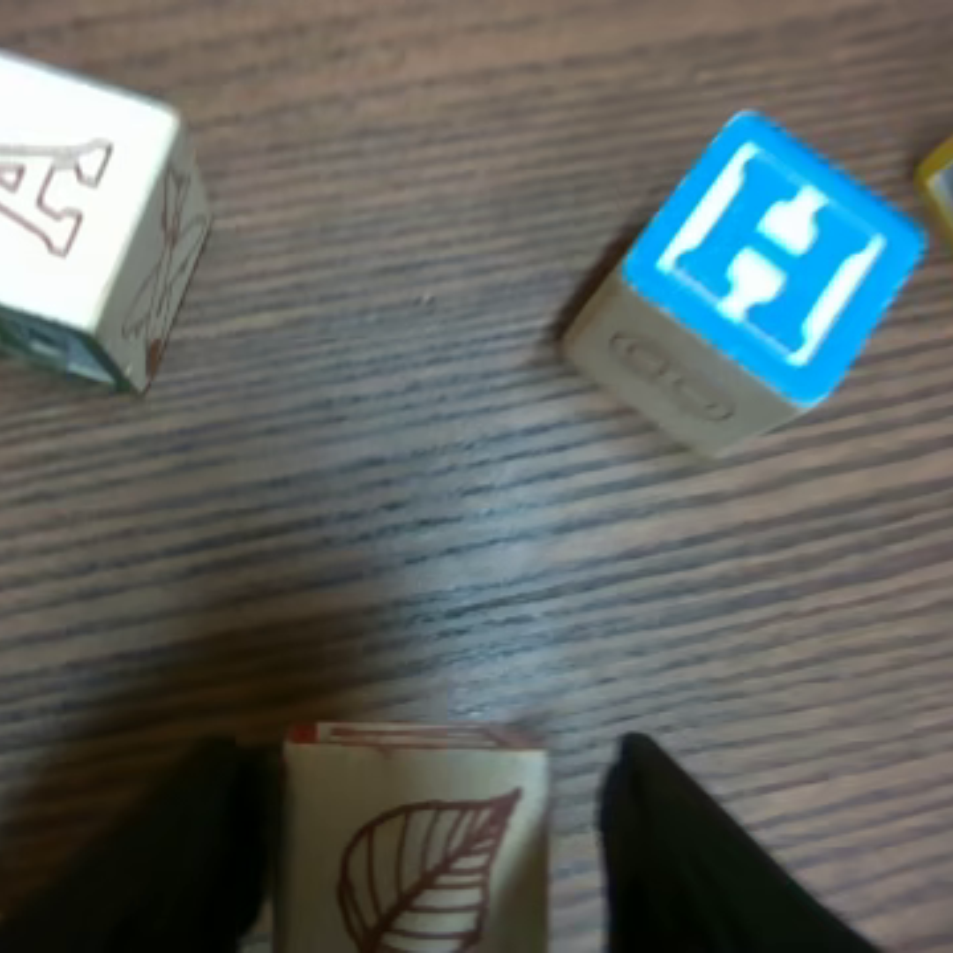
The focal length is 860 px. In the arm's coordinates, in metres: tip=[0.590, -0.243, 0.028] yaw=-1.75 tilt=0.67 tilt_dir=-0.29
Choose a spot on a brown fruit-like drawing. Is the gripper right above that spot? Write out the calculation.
Brown fruit-like drawing: pixel (414, 890)
Spot straight below the gripper: (399, 783)
Offset right in the picture ≈ 0.001 m
Offset up in the picture ≈ -0.011 m
Picture right, in the arm's axes = (cos(yaw), sin(yaw)) = (cos(-1.75), sin(-1.75)) = (-0.178, -0.984)
Picture up, in the arm's axes = (-sin(yaw), cos(yaw)) = (0.984, -0.178)
Move = offset right × picture right + offset up × picture up = 0.001 × (-0.178, -0.984) + (-0.011) × (0.984, -0.178) = (-0.011, 0.001) m
Target = tip + move = (0.590, -0.243) + (-0.011, 0.001) = (0.579, -0.242) m
Length of the move = √((-0.011)² + 0.001²) = 0.011 m
Lined up (within 0.02 m)? 0.011 < 0.02, so yes
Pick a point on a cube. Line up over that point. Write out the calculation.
Cube: pixel (731, 316)
Spot straight below the gripper: (399, 783)
Offset right in the picture ≈ 0.040 m
Offset up in the picture ≈ 0.055 m
Picture right, in the arm's axes = (cos(yaw), sin(yaw)) = (cos(-1.75), sin(-1.75)) = (-0.178, -0.984)
Picture up, in the arm's axes = (-sin(yaw), cos(yaw)) = (0.984, -0.178)
Move = offset right × picture right + offset up × picture up = 0.040 × (-0.178, -0.984) + 0.055 × (0.984, -0.178) = (0.047, -0.049) m
Target = tip + move = (0.590, -0.243) + (0.047, -0.049) = (0.637, -0.292) m
Length of the move = √(0.047² + (-0.049)²) = 0.068 m
Lined up to begin with (within 0.02 m)? 0.068 ≥ 0.02, so no
